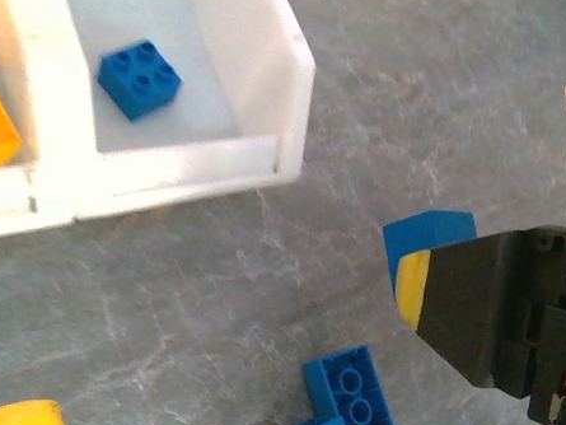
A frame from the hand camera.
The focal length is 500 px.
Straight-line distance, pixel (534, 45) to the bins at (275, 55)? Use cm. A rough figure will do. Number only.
39

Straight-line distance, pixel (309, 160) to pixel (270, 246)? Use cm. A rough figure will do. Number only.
7

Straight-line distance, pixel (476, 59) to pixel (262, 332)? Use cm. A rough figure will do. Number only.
35

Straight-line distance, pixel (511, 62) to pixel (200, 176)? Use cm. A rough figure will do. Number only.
39

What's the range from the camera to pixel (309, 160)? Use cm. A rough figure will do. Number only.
33

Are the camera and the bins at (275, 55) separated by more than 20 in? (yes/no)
No.

